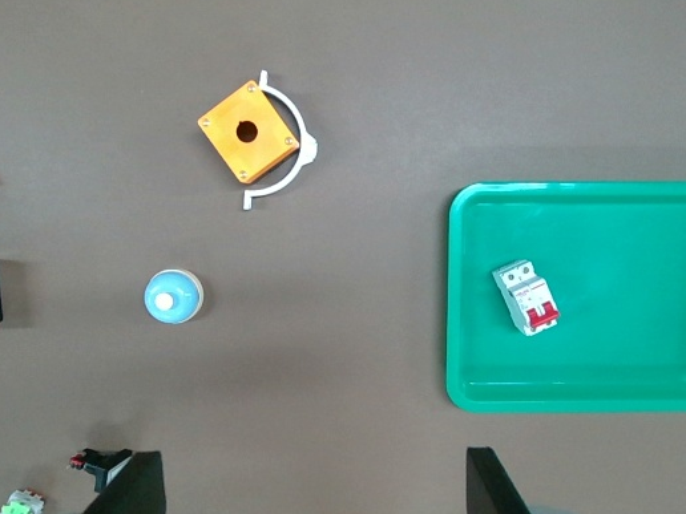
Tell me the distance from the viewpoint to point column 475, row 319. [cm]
60.1 cm.
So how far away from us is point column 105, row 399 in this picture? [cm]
The camera is 62.2 cm from point column 105, row 399.
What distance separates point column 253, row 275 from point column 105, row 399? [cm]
About 24.0 cm apart.
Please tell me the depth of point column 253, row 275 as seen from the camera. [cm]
That's 60.2 cm.
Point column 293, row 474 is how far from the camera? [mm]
627 mm, roughly.
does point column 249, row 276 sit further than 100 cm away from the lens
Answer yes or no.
No.
